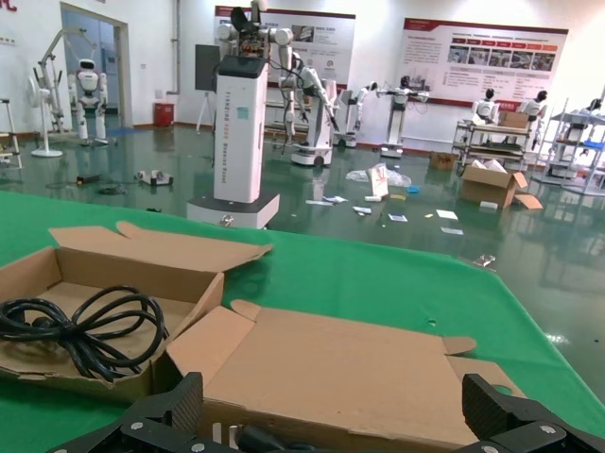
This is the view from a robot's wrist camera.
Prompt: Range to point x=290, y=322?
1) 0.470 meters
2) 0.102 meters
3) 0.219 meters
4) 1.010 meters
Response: 1

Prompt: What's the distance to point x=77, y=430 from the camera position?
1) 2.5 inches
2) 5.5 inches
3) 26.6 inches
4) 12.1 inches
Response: 4

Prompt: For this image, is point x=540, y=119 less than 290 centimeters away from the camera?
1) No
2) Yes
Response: 1

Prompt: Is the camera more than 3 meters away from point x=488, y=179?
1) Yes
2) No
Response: 1

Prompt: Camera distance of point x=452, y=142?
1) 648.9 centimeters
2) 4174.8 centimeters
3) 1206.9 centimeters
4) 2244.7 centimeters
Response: 1

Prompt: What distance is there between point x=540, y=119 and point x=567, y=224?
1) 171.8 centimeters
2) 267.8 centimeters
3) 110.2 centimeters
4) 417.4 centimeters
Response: 2

